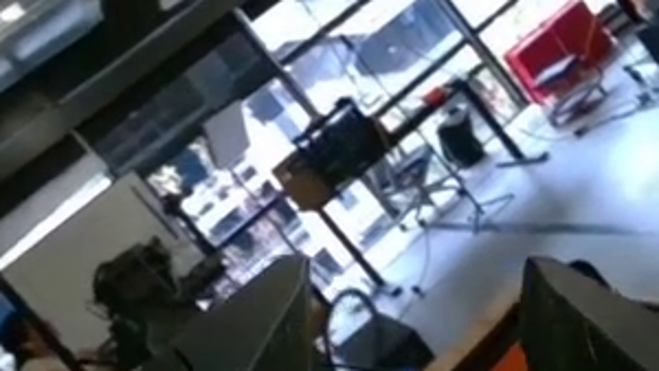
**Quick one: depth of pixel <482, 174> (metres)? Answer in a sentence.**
The depth is 4.8 m.

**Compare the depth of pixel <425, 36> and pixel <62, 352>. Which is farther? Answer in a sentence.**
Pixel <425, 36>, it's more distant.

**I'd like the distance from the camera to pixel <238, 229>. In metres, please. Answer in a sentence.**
That's 4.3 m.

